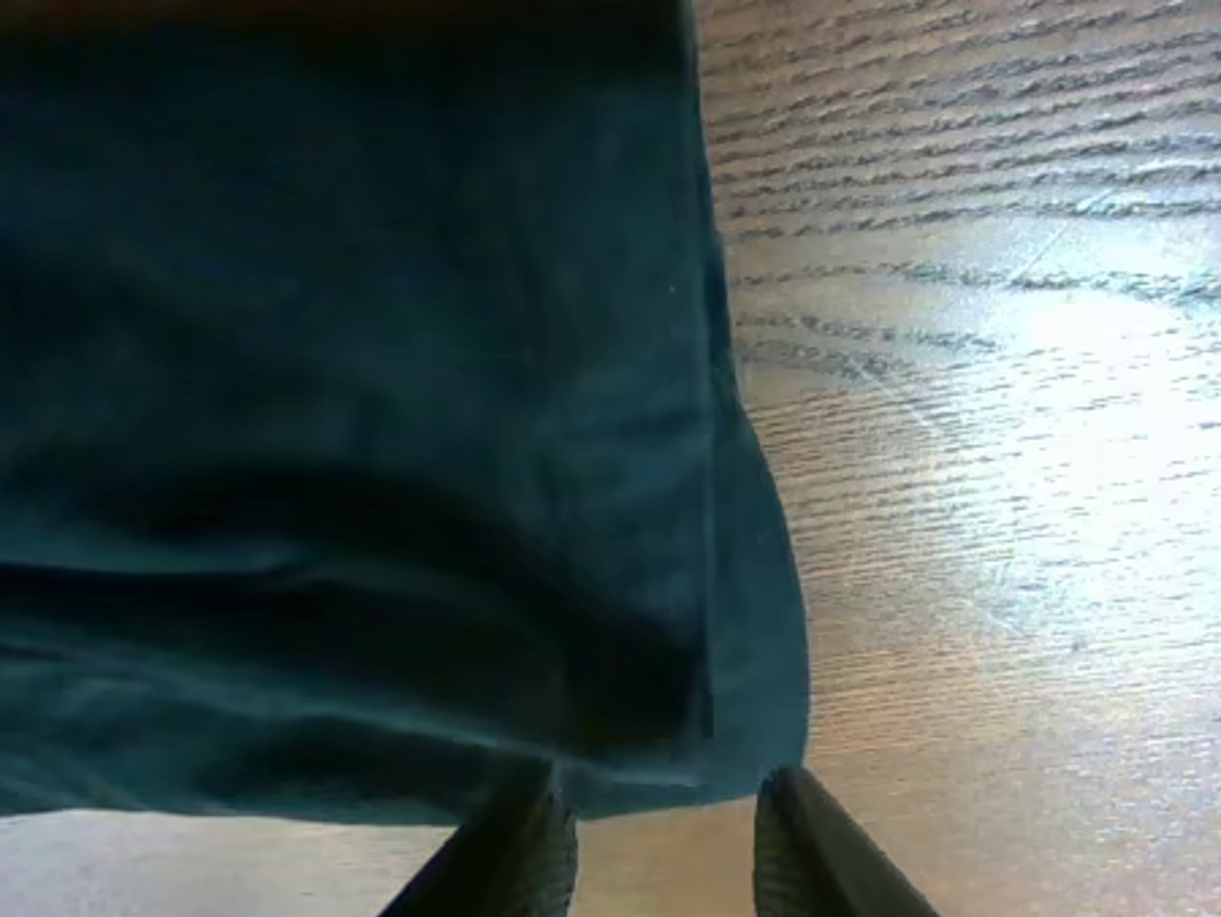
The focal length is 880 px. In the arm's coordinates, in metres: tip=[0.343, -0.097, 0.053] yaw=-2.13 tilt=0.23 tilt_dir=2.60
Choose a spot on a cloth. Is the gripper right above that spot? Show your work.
Cloth: pixel (294, 524)
Going straight down, the gripper lands at: (662, 500)
Offset right in the picture ≈ -0.058 m
Offset up in the picture ≈ -0.005 m
Picture right, in the arm's axes = (cos(yaw), sin(yaw)) = (cos(-2.13), sin(-2.13)) = (-0.531, -0.848)
Picture up, in the arm's axes = (-sin(yaw), cos(yaw)) = (0.848, -0.531)
Move = offset right × picture right + offset up × picture up = -0.058 × (-0.531, -0.848) + (-0.005) × (0.848, -0.531) = (0.027, 0.052) m
Goal = tip + move = (0.343, -0.097) + (0.027, 0.052) = (0.370, -0.045) m
Length of the move = √(0.027² + 0.052²) = 0.059 m
Lined up (within 0.02 m)? 0.059 ≥ 0.02, so no
